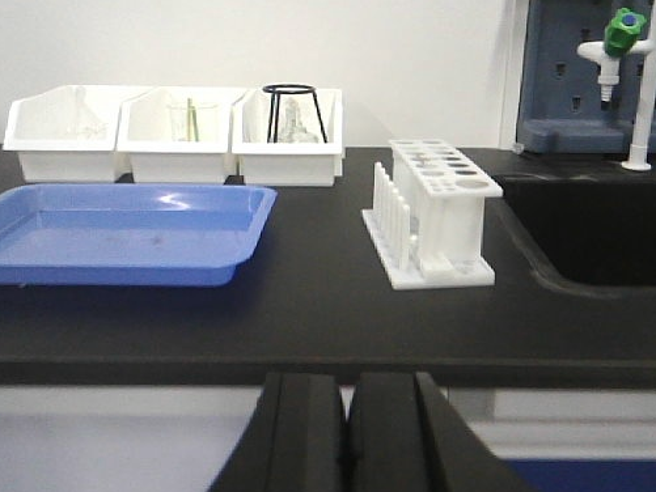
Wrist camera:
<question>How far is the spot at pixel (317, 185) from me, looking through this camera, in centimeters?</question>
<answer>Roughly 95 centimeters.</answer>
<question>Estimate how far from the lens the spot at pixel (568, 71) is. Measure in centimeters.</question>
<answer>Roughly 111 centimeters.</answer>
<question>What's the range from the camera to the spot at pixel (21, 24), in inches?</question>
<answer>Roughly 46 inches.</answer>
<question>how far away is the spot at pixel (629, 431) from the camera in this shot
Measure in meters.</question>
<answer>Roughly 0.54 meters.</answer>
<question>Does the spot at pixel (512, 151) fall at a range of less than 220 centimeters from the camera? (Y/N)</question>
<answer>Y.</answer>
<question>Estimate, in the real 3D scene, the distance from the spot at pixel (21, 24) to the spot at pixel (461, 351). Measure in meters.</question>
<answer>Roughly 1.03 meters.</answer>
